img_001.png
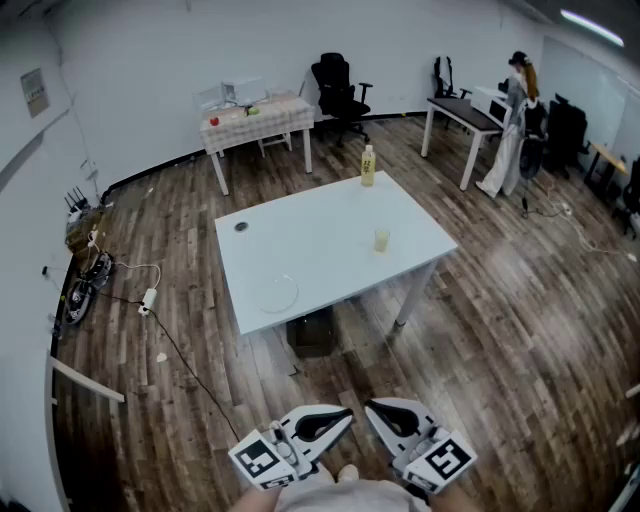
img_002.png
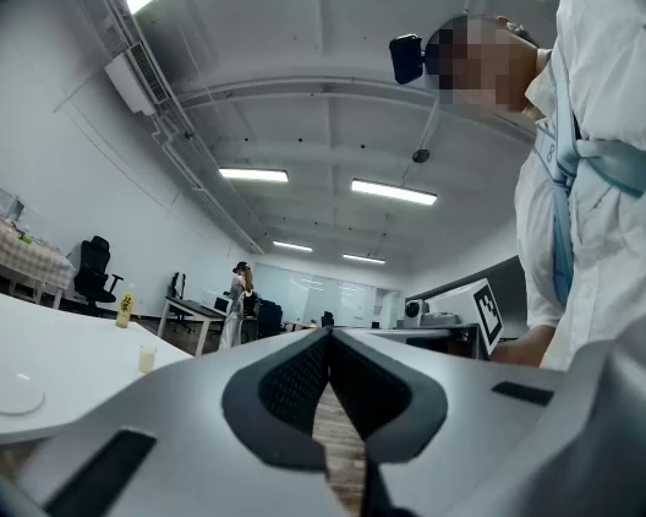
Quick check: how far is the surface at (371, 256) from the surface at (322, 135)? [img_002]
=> 3.59 m
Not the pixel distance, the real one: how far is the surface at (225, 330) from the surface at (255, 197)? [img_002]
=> 3.65 m
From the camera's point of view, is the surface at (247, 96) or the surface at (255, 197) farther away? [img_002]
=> The surface at (255, 197)
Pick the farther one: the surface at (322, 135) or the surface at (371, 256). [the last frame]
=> The surface at (371, 256)
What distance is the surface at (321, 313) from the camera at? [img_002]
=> 5.26 m
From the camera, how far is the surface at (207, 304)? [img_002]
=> 2.42 m
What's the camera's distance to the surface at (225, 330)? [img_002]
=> 2.08 m
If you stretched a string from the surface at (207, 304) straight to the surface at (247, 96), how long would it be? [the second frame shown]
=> 2.92 m
